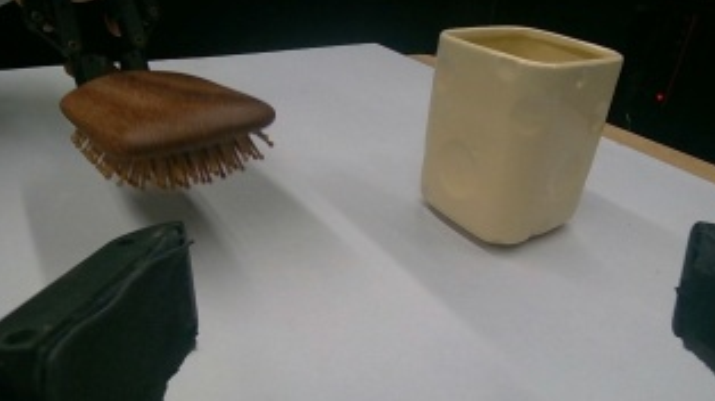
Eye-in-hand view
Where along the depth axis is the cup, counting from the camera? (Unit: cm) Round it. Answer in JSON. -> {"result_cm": 24}
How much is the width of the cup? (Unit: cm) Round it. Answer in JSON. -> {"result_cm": 10}
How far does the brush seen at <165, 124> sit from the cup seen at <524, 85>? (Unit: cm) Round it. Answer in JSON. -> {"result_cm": 18}
